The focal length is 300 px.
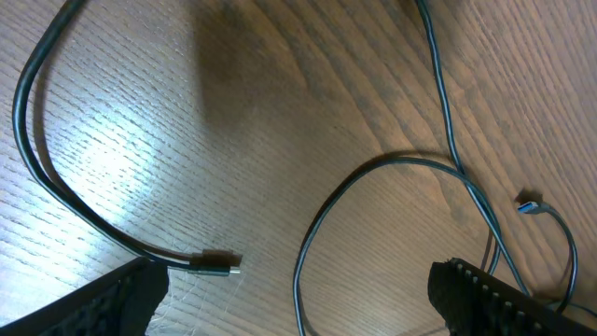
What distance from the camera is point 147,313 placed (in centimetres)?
9.5

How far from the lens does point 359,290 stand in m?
0.251

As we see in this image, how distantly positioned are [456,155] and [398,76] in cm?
8.1

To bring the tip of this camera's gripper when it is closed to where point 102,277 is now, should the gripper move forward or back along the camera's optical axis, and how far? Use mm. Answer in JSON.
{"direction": "back", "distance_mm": 18}

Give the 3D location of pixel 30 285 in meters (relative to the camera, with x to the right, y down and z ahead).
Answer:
(-0.158, 0.068, 0.175)

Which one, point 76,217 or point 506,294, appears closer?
point 506,294

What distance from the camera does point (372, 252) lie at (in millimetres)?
239

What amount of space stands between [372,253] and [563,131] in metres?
0.190

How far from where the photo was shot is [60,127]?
0.151 meters

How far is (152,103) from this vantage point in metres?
0.159

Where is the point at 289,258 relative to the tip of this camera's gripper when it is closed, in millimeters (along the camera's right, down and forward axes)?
(-7, 31, 124)

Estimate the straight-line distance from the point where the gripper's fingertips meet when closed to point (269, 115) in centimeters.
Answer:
10.7

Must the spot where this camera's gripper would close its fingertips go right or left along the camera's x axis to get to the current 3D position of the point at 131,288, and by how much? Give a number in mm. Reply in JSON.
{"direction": "left", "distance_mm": 47}

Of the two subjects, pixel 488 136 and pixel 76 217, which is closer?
pixel 76 217

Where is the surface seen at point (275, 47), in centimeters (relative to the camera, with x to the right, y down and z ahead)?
(-1.4, -6.7, 16.6)

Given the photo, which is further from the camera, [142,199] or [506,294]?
[142,199]

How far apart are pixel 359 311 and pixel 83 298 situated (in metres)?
0.236

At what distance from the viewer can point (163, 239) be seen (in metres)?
0.188

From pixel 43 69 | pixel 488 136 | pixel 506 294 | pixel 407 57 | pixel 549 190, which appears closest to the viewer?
pixel 506 294

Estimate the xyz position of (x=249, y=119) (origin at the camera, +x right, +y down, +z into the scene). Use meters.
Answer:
(-0.030, -0.028, 0.176)

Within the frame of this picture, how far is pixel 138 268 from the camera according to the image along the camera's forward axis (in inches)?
3.47

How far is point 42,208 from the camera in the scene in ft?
0.532

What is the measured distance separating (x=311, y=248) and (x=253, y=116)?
106 mm

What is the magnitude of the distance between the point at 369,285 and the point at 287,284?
72 millimetres

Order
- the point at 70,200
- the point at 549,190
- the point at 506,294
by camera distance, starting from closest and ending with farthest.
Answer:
1. the point at 506,294
2. the point at 70,200
3. the point at 549,190

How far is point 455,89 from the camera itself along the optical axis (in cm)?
20.7

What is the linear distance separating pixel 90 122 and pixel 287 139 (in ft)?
0.347
